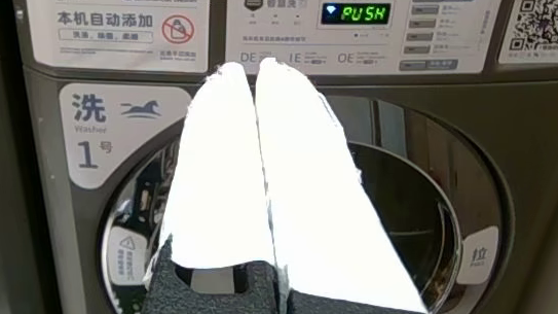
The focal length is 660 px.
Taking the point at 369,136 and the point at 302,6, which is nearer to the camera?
the point at 302,6

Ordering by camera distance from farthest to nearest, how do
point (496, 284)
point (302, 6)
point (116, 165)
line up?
point (496, 284) → point (116, 165) → point (302, 6)

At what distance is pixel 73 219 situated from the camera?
83.7cm

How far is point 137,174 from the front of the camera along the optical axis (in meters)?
0.793

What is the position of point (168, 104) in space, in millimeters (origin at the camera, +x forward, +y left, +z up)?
(733, 124, 58)

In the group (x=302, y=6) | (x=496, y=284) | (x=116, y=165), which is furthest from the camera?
(x=496, y=284)

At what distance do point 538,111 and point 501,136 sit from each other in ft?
0.160

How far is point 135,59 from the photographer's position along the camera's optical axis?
0.697m

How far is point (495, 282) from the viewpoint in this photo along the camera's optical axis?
0.988 m

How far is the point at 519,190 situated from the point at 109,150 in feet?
1.687

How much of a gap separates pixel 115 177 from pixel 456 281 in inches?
19.39

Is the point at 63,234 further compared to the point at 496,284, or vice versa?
the point at 496,284

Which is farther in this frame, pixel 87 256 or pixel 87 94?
pixel 87 256

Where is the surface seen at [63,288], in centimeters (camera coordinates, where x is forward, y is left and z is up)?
(93.9, 30.8, -18.7)

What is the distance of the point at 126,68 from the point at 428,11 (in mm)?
318

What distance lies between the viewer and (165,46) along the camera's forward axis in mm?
690

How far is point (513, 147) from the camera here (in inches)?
33.08

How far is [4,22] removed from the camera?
28.47 inches

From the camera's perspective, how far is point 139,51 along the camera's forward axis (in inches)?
27.23

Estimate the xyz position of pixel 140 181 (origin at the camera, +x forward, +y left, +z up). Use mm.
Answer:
(801, 169, -29)

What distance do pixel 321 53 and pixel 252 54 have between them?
0.074m

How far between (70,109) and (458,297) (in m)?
0.599

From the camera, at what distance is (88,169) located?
0.784 meters
